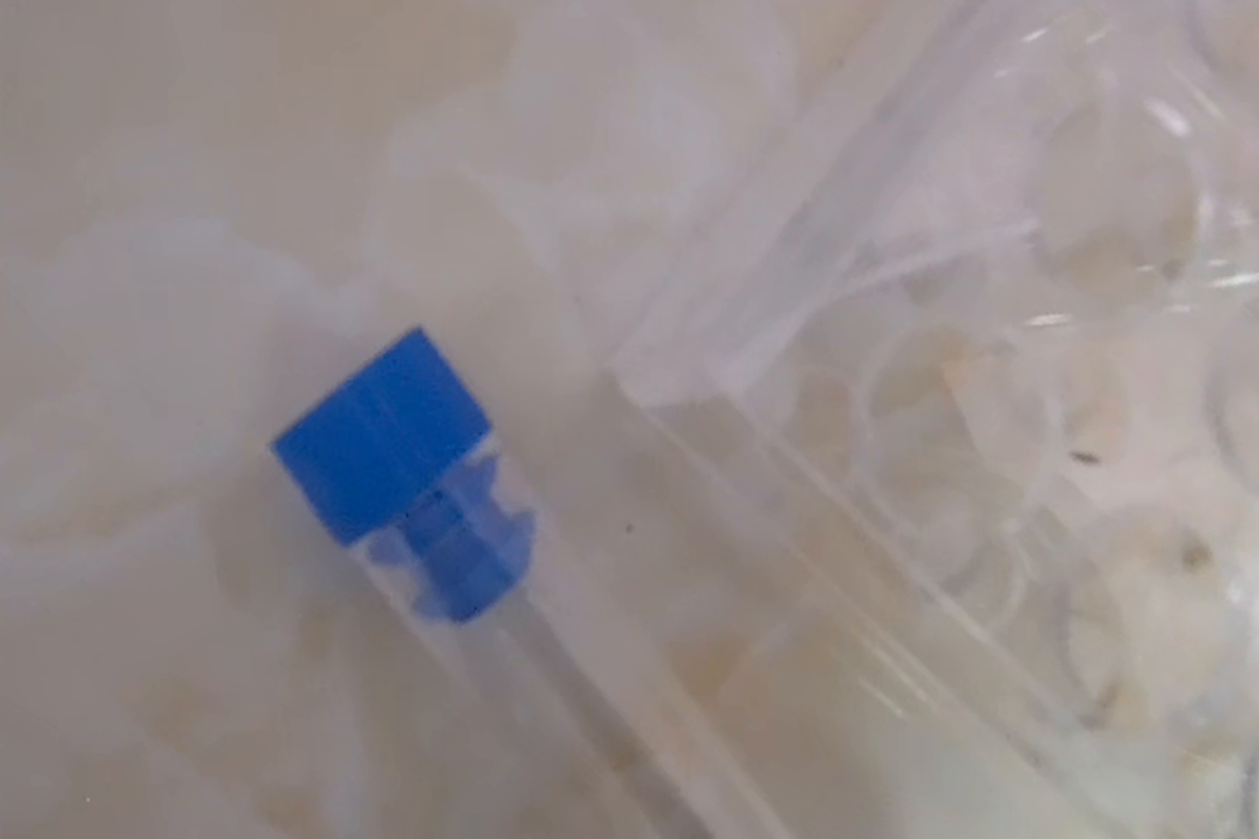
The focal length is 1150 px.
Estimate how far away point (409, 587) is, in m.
0.098
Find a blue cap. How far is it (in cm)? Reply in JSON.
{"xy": [381, 455], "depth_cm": 9.2}
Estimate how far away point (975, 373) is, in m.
0.108
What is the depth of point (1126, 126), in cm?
11.2
